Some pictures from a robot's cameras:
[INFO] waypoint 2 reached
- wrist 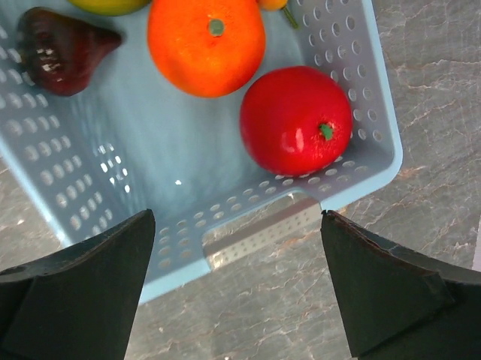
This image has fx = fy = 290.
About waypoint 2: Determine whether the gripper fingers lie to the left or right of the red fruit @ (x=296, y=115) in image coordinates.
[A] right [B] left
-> [B] left
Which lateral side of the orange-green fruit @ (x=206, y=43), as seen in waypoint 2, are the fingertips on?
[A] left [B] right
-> [B] right
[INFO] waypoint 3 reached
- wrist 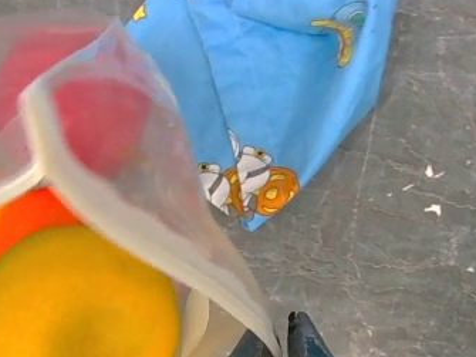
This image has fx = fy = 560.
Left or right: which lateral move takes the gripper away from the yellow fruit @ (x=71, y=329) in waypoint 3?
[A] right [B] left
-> [A] right
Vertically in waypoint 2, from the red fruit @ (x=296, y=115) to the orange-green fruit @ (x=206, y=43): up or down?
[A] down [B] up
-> [B] up
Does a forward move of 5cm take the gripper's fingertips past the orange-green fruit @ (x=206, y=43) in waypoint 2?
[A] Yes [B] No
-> [B] No
